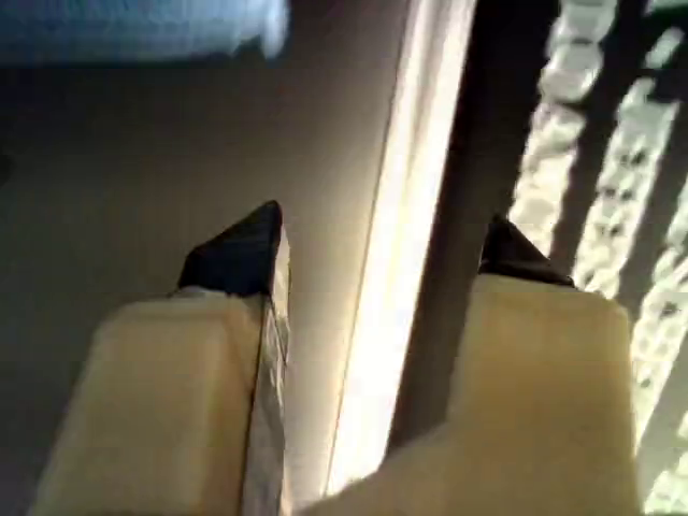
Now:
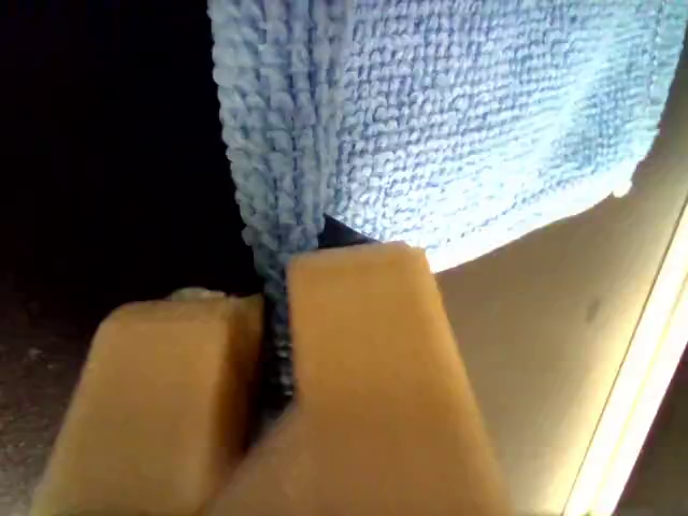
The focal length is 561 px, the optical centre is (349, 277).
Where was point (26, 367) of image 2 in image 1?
out of view
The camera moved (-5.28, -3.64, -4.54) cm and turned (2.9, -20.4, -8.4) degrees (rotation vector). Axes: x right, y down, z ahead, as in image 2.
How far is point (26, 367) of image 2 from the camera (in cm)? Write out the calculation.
In image 1: out of view, so can't triangulate
Depth ~ 12.0 cm
